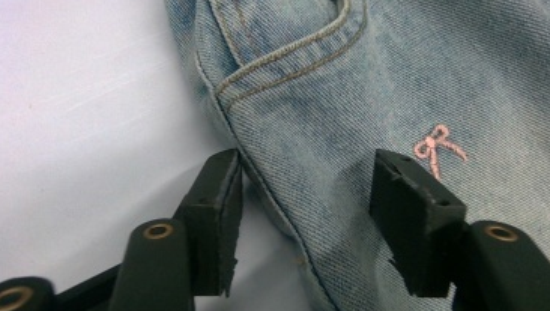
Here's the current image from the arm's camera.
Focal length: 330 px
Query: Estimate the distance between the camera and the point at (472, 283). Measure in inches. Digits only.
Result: 2.4
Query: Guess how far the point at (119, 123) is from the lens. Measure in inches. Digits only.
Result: 4.7
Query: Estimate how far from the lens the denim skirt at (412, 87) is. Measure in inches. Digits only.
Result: 4.3
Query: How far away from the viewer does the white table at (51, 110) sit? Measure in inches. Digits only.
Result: 4.7
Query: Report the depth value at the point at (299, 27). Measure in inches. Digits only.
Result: 3.6
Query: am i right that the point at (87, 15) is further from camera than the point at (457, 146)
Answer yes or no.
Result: Yes
